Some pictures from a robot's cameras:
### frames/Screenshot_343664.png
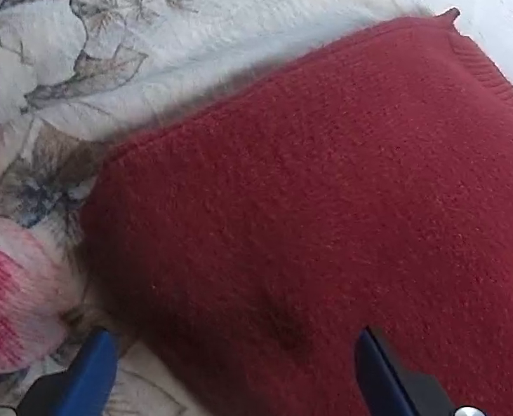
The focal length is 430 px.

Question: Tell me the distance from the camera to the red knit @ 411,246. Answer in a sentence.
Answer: Looking through the camera, the red knit @ 411,246 is about 159 millimeters away.

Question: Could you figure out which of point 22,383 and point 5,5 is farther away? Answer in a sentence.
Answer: Of point 22,383 and point 5,5, the more remote from the camera is point 5,5.

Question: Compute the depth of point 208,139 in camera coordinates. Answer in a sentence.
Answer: Point 208,139 is at a depth of 160 millimeters.

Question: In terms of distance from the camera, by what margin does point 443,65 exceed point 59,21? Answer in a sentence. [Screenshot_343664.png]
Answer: Point 443,65 is more remote from the camera than point 59,21 by 63 millimeters.

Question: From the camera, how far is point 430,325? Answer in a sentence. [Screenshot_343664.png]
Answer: By my estimate, point 430,325 is 147 millimeters from the camera.

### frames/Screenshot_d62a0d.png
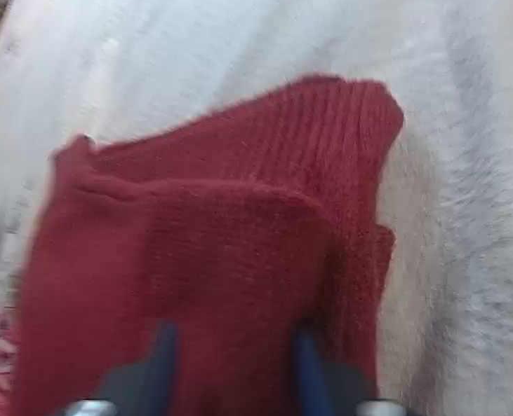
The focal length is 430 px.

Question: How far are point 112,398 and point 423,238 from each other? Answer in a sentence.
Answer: Taking depth into account, point 112,398 and point 423,238 are 133 millimeters apart.

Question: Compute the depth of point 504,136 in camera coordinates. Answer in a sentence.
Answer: Measured from the camera, point 504,136 is 159 millimeters away.

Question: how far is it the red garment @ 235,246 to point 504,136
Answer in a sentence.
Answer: The Euclidean distance from the red garment @ 235,246 to point 504,136 measures 122 millimeters.

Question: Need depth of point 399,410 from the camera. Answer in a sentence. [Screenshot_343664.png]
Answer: Point 399,410 is at a depth of 83 millimeters.

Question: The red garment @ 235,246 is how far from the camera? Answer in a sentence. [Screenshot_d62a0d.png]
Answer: The red garment @ 235,246 has a depth from the camera of 162 millimeters.

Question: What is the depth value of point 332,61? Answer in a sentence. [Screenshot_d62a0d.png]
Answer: Point 332,61 appears at a camera distance of 227 millimeters.

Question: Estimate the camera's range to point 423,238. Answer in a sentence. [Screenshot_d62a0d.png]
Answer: The distance from the camera to point 423,238 comes out to 168 millimeters.

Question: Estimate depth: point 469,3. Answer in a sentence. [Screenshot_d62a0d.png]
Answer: Measured from the camera, point 469,3 is 183 millimeters away.

